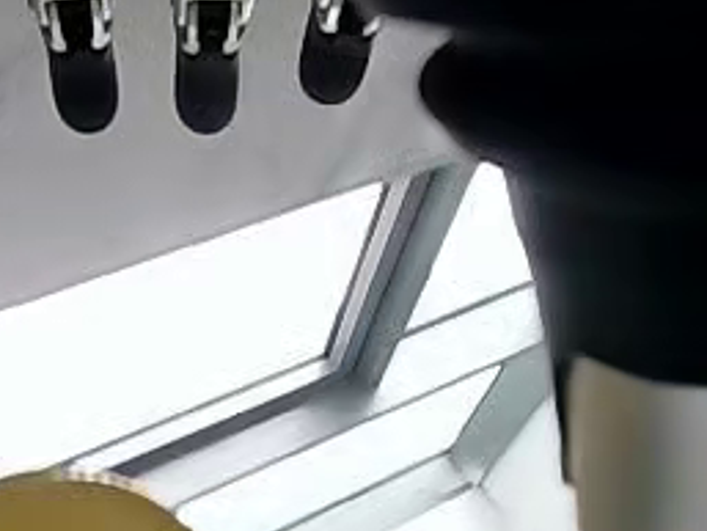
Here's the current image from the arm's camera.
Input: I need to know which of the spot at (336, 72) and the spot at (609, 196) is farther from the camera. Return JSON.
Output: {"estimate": "spot at (336, 72)"}
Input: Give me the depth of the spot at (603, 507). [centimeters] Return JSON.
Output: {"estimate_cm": 10.2}
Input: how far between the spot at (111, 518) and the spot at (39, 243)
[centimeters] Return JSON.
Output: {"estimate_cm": 64.6}
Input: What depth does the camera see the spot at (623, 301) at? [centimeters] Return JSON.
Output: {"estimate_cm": 7.7}
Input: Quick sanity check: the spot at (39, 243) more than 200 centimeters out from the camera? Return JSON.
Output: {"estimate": false}
